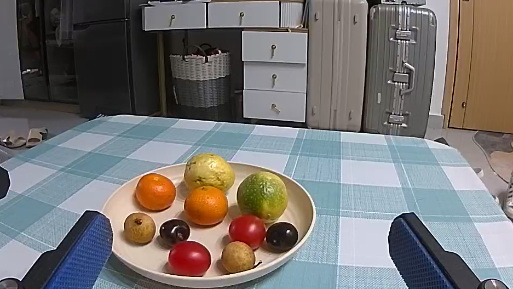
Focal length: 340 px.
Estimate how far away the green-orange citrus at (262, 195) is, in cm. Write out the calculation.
Physical span ≈ 4.6 cm
Endpoints: (239, 185), (286, 206)
Span in the image = √((286 − 239)² + (206 − 185)²) = 51 px
Distance from the camera = focal length × physical span / span in the image = 340 × 4.6 / 51 = 30.7 cm
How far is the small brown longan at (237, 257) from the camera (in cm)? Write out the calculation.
Physical span ≈ 2.6 cm
Endpoints: (220, 257), (255, 257)
Span in the image = 255 − 220 = 35 px
Distance from the camera = focal length × physical span / span in the image = 340 × 2.6 / 35 = 25.3 cm
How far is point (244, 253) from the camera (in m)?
0.240
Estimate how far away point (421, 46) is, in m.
1.438
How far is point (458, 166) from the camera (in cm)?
41.9
